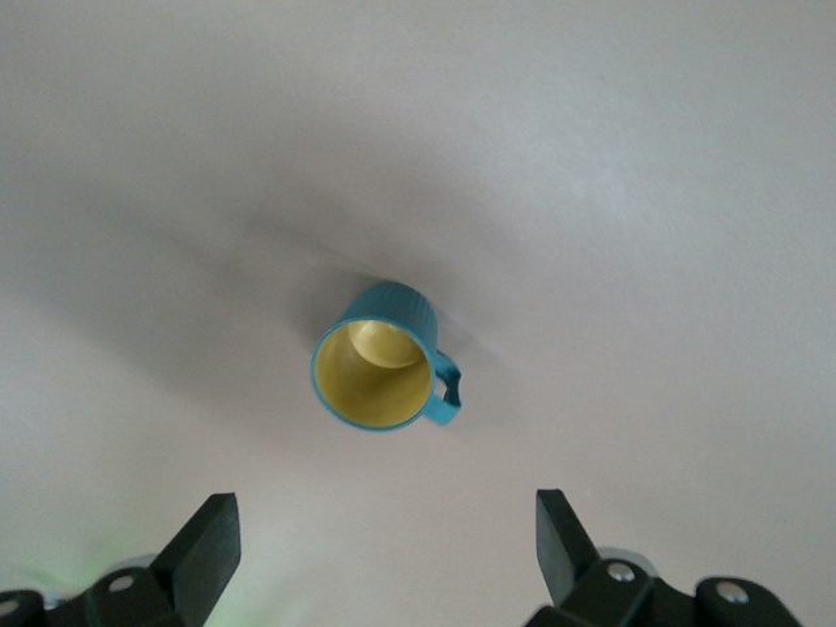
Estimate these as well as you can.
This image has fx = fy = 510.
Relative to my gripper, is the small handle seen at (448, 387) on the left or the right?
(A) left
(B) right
B
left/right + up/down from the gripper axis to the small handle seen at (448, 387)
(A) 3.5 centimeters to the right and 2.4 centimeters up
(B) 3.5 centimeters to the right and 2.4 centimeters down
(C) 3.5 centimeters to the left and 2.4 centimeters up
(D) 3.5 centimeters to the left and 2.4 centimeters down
B
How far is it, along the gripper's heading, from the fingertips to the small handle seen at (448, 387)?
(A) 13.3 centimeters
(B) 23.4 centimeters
B
